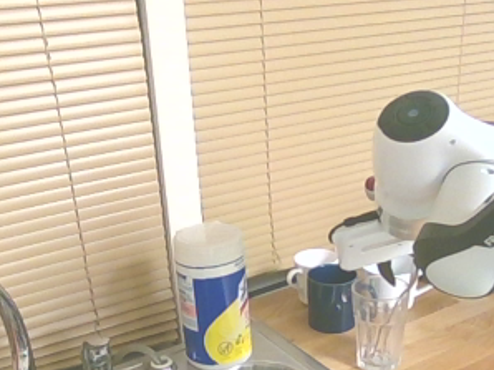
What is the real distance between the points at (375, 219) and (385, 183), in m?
0.097
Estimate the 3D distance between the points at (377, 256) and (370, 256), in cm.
0.9
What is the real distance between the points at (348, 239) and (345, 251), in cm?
2.1
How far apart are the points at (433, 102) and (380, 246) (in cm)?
22.4
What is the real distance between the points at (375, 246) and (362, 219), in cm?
5.1
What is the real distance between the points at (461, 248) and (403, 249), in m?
0.235
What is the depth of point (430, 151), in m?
0.647
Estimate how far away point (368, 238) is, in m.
0.807
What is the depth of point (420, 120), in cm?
64.6
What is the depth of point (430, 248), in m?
0.639
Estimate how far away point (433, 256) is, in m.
0.638
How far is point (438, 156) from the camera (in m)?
0.655
